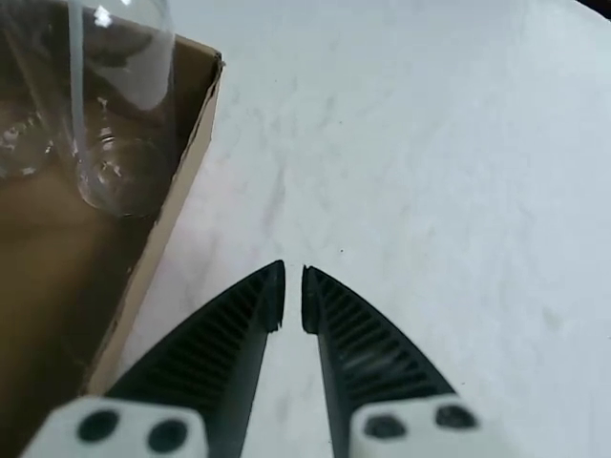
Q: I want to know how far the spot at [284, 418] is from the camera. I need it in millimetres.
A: ~163 mm
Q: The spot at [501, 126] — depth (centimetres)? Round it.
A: ~28 cm
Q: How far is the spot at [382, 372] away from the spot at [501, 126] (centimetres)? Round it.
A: ~24 cm
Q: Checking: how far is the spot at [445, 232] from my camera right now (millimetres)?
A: ~227 mm
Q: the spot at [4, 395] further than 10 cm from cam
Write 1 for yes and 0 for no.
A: 1
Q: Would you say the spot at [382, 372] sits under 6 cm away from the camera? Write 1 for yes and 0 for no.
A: 0
